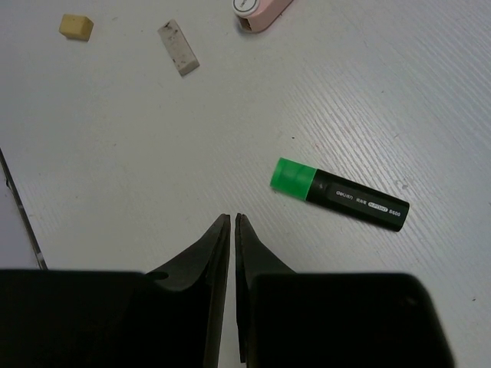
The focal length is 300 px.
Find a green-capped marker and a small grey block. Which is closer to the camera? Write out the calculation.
Green-capped marker: at (305, 183), depth ≈ 23.7 cm
Small grey block: at (174, 41), depth ≈ 29.4 cm
Depths: 23.7 < 29.4
Answer: green-capped marker
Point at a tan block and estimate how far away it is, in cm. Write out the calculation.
Pixel: (75, 27)
Endpoints: (60, 25), (91, 29)
Size in pixels = √((91 − 60)² + (29 − 25)²) = 31 px
True size ≈ 3.6 cm
Depth = focal length × true size ÷ size in pixels = 300 × 3.6 ÷ 31 = 34.8 cm
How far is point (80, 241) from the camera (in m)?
0.310
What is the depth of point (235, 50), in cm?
28.5
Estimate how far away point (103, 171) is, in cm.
31.2
